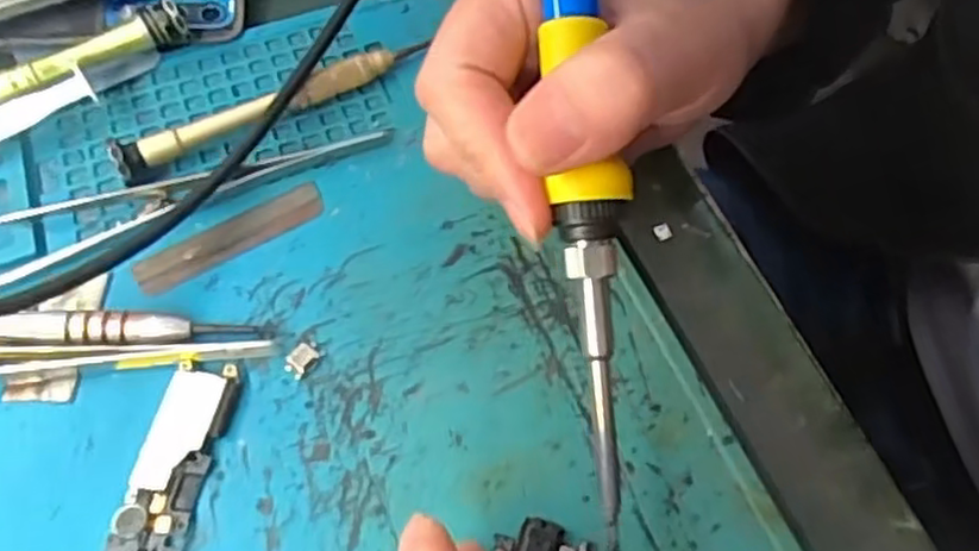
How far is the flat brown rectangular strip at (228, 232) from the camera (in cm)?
24.9
